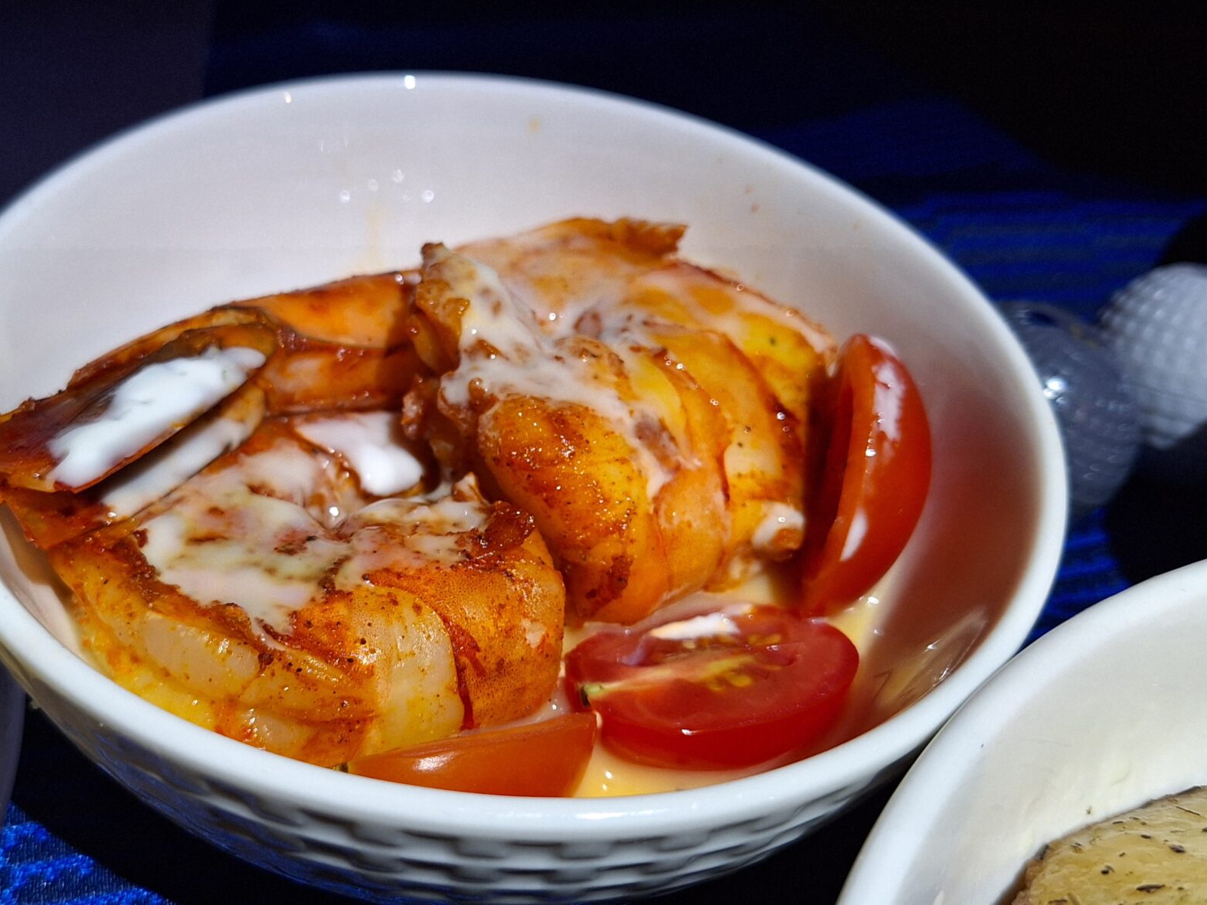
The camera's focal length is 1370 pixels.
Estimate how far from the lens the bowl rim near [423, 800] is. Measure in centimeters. Around 11.3 cm.
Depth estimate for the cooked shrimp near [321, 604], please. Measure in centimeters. Around 13.6 cm.
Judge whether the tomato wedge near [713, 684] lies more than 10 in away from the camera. No.
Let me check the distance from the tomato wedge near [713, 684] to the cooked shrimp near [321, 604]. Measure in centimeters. Around 4.5 cm.
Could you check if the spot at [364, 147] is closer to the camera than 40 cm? Yes.
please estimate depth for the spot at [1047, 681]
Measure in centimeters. Around 11.5 cm.
